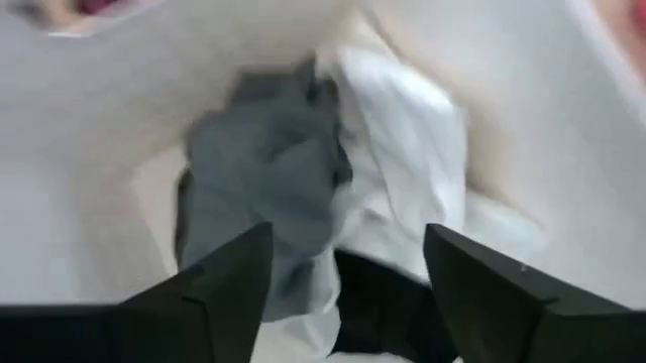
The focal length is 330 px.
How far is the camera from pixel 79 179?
0.925 ft

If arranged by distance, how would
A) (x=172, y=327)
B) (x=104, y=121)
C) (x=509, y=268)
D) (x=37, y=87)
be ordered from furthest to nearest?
(x=104, y=121) → (x=37, y=87) → (x=509, y=268) → (x=172, y=327)

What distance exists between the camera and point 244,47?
250mm

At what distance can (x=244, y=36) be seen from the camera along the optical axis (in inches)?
9.47

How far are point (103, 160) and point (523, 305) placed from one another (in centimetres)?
32.8

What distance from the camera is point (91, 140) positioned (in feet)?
0.862

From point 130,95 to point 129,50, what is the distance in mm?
44

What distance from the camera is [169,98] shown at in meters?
0.262

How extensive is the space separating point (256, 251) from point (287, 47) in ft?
0.753

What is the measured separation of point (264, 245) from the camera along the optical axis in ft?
0.296

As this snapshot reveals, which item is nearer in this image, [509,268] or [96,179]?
[509,268]

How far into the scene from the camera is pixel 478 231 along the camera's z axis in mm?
295

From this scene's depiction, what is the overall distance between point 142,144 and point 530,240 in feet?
1.194

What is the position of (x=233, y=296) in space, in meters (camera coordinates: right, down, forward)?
(-0.018, 0.024, 0.068)

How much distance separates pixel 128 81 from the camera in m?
0.228

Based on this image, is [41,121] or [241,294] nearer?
[241,294]

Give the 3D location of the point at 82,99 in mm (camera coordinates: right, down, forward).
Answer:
(-164, -57, 223)

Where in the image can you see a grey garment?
(262, 172)
